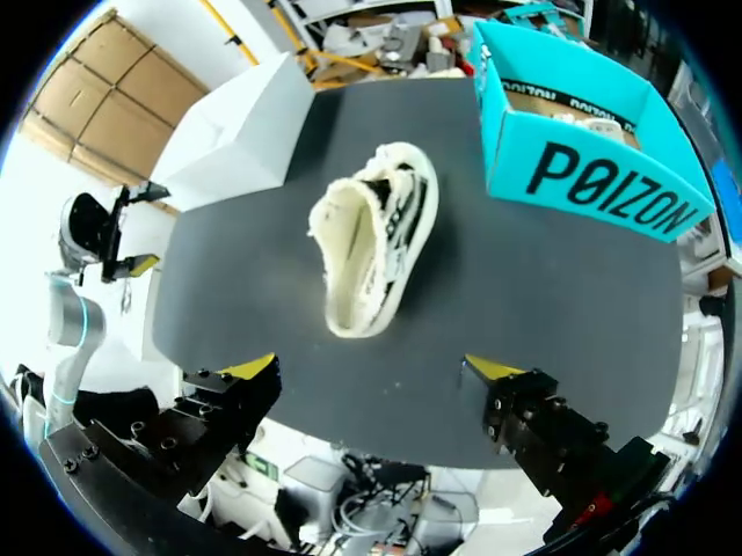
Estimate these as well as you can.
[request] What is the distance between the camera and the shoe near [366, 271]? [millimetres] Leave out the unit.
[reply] 297
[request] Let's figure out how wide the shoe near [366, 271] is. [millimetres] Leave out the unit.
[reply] 135
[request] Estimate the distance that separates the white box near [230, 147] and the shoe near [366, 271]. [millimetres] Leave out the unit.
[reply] 282
